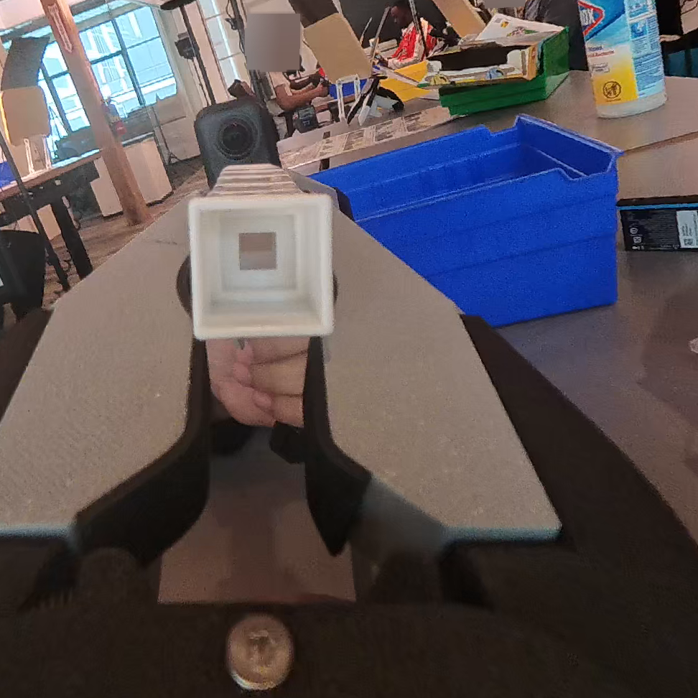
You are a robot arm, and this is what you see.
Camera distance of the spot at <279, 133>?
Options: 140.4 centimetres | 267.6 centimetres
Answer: 267.6 centimetres
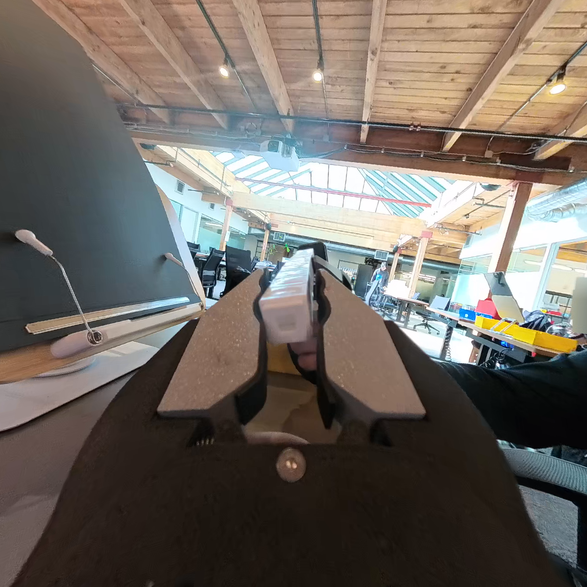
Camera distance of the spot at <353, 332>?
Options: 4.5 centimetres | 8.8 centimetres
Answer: 8.8 centimetres
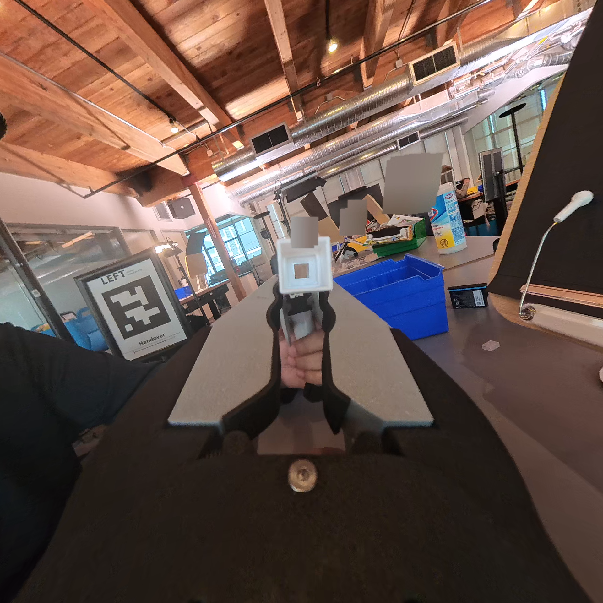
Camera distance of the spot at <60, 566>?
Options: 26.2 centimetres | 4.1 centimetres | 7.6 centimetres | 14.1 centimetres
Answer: 4.1 centimetres
